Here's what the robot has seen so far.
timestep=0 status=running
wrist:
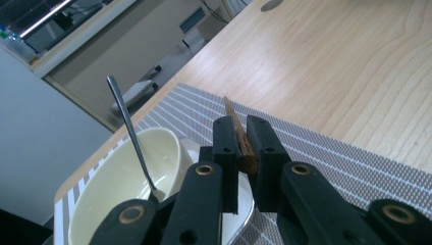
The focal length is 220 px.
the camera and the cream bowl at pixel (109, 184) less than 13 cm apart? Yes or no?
No.

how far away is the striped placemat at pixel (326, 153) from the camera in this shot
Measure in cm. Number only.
19.0

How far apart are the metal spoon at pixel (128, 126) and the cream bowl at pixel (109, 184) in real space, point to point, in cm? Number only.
6.2

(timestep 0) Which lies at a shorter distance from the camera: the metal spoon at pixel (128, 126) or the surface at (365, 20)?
metal spoon at pixel (128, 126)

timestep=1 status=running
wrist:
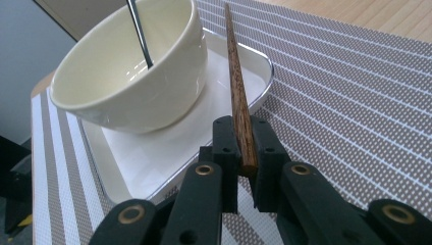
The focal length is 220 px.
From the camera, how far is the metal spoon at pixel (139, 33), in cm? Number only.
18.9

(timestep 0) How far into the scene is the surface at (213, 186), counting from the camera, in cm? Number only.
6.4

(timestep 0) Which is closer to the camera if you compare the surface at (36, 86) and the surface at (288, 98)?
surface at (288, 98)

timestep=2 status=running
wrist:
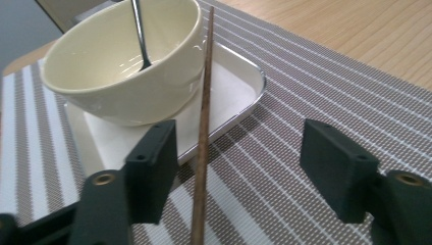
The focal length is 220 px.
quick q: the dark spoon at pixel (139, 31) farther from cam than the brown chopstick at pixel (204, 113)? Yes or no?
Yes.

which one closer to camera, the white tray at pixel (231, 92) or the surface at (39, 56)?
white tray at pixel (231, 92)

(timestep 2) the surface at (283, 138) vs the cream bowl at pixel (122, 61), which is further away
cream bowl at pixel (122, 61)

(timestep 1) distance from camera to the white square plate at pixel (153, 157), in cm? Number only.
17.4

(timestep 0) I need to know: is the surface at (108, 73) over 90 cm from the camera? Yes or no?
Yes.

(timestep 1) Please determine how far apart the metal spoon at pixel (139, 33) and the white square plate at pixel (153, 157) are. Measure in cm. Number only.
10.6

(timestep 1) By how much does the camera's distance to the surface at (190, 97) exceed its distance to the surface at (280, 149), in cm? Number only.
8.4

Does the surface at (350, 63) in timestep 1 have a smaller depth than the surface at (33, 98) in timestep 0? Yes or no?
Yes.

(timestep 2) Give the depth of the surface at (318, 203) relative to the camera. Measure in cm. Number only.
12.7

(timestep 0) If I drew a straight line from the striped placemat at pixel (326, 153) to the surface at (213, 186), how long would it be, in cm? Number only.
15.8

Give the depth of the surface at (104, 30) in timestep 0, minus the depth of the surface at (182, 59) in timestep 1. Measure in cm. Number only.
110.7

